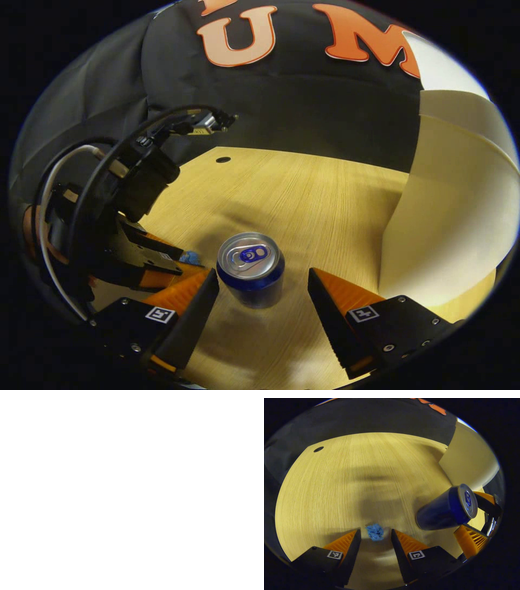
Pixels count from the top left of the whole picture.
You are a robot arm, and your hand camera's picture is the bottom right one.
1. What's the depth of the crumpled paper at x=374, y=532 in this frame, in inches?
~5.0 inches
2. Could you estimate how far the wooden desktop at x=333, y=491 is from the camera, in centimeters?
~15.5 centimeters
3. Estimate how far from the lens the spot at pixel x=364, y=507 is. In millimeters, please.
~154 millimeters
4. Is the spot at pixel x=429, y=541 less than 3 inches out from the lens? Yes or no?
no
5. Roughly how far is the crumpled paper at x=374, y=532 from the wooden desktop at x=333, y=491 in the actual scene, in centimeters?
~13.2 centimeters
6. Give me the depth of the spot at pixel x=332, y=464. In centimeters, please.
~19.5 centimeters
